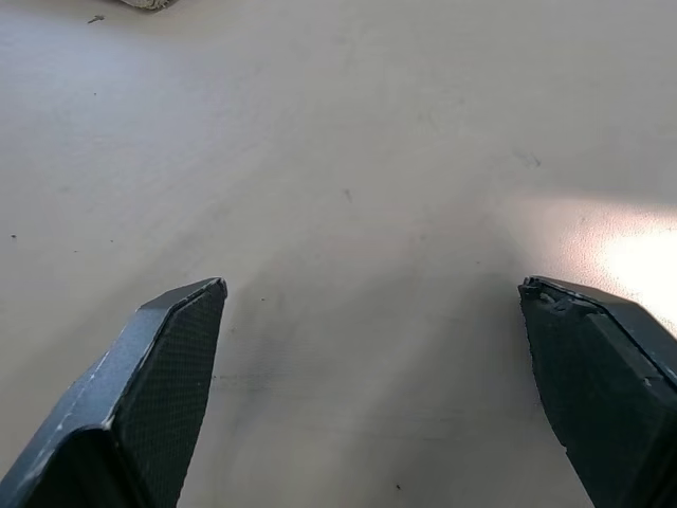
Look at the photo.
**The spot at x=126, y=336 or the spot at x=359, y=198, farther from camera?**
The spot at x=359, y=198 sits farther back.

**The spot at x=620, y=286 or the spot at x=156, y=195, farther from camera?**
The spot at x=156, y=195 sits farther back.

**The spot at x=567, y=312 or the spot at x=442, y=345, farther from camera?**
The spot at x=442, y=345 sits farther back.

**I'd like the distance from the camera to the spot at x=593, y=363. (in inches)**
2.7in, roughly.

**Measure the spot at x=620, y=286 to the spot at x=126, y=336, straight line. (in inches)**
It's about 4.5in.

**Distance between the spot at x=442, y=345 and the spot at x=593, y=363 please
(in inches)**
approx 1.5in

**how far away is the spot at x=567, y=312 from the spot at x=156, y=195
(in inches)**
approx 5.0in

